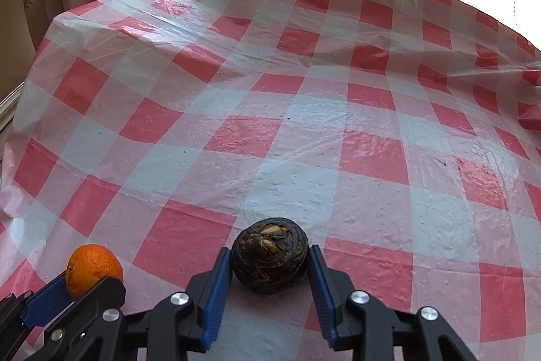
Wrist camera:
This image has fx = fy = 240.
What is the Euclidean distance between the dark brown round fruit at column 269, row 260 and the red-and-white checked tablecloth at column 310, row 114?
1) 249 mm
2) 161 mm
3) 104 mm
2
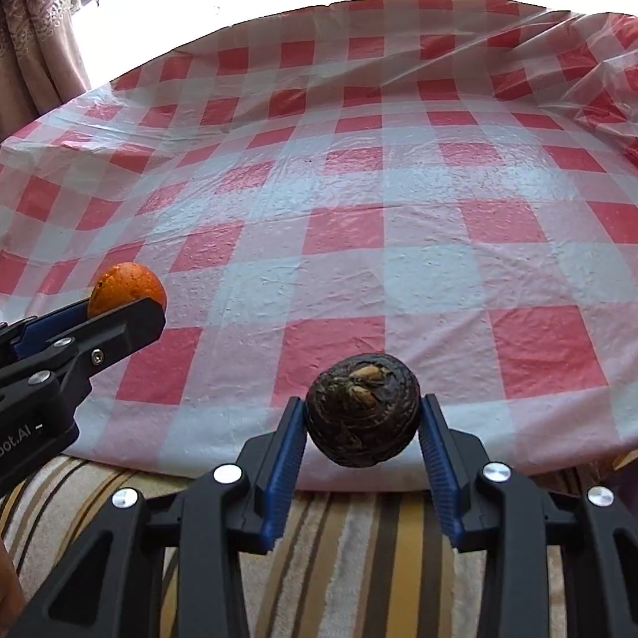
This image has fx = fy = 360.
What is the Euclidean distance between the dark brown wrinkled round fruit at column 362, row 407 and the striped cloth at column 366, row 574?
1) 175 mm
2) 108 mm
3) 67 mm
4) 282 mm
3
